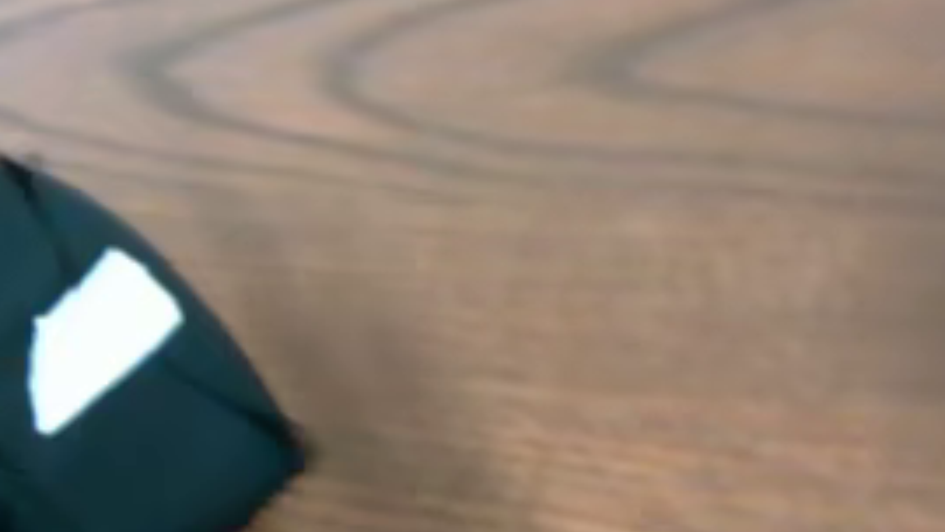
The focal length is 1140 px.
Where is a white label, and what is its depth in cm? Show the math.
Position in the image: (106, 323)
Edge pixels: (30, 397), (152, 281)
Apparent size = sqrt((152 - 30)^2 + (397 - 281)^2) = 168 px
True size ≈ 5.5 cm
Depth = focal length * true size / apparent size = 1140 * 5.5 / 168 = 37.3 cm
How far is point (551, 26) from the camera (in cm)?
40.2
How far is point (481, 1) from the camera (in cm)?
41.8
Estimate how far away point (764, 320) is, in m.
0.327
